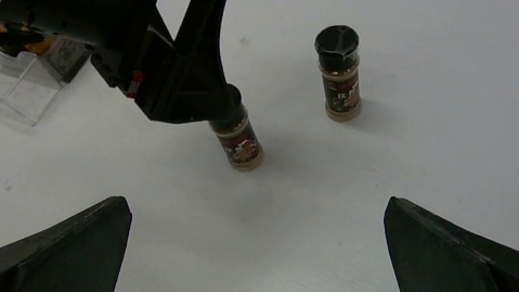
Left or right: which way must the jaws travel to line up with the small black-capped spice jar at (338, 41)? Reply in plain English. Answer: The answer is right.
So how far away from us is the small black-capped spice jar at (338, 41) in this picture? Answer in centimetres. Reply in plain English. Answer: Around 39.0 centimetres.
